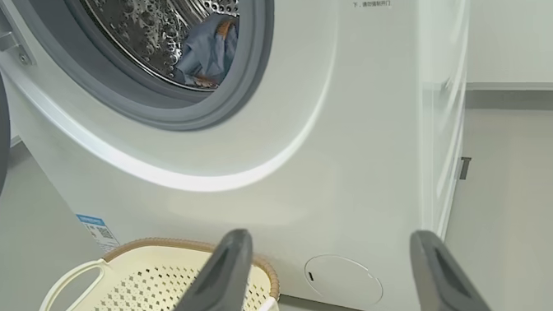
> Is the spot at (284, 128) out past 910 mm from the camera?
No.
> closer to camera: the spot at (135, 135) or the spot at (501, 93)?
The spot at (135, 135).
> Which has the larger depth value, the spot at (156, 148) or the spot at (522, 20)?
The spot at (522, 20).
